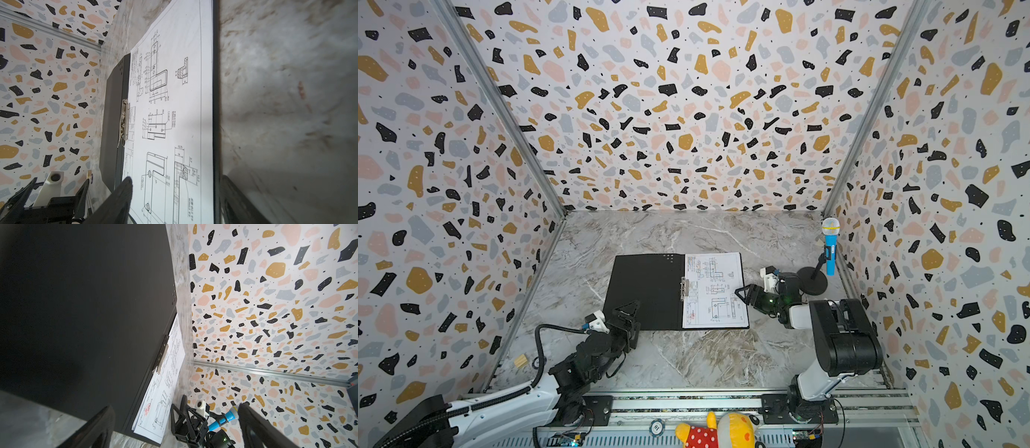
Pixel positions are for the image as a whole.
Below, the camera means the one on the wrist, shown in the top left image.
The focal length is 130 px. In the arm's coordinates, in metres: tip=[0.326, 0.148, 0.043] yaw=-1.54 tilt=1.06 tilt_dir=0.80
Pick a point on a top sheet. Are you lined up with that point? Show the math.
Top sheet: pixel (174, 116)
Where the gripper would land if it went straight down: (200, 175)
Gap right in the picture ≈ -0.033 m
Gap up in the picture ≈ 0.054 m
Picture right, in the arm's axes = (cos(yaw), sin(yaw)) = (cos(-1.54), sin(-1.54)) = (0.031, -1.000)
Picture up, in the arm's axes = (-sin(yaw), cos(yaw)) = (1.000, 0.031)
Move = gap right × picture right + gap up × picture up = -0.033 × (0.031, -1.000) + 0.054 × (1.000, 0.031) = (0.053, 0.035) m
New position = tip + move = (0.326, 0.148) + (0.053, 0.035) = (0.379, 0.183) m
Distance to move = √(0.053² + 0.035²) = 0.064 m
Lined up (within 0.02 m)? 0.064 ≥ 0.02, so no
